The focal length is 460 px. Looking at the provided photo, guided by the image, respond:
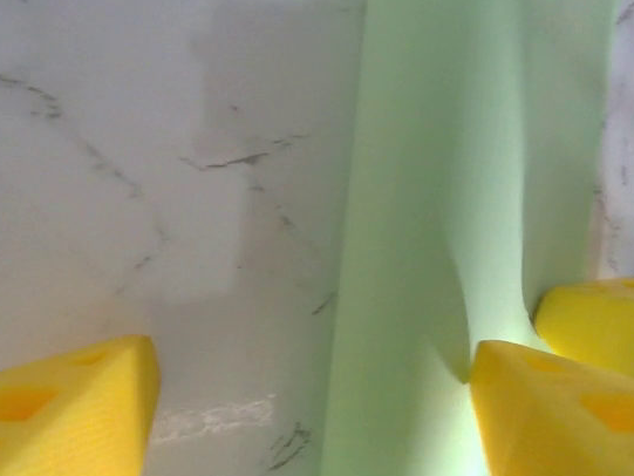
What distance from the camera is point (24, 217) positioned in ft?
0.264

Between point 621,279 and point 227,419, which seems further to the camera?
point 621,279

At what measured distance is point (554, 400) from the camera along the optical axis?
0.067 metres

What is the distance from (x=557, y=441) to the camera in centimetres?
6.4

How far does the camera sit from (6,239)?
3.16 inches

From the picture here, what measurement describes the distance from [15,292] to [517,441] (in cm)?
9.1

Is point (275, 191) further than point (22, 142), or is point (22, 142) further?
point (275, 191)

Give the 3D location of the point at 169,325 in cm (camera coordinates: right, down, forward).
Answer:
(-3.1, 1.8, 9.6)

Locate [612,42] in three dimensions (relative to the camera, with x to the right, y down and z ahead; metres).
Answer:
(0.087, -0.057, 0.133)

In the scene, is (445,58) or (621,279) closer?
(445,58)

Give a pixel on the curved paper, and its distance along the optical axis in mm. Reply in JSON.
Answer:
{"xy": [452, 175], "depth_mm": 117}

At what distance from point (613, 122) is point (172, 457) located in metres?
0.154

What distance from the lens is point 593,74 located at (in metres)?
0.132

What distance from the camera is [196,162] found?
0.299ft

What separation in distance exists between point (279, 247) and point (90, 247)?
0.125 feet

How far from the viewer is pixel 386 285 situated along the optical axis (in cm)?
11.4

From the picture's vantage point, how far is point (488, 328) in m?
0.131

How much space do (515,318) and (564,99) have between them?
0.212 feet
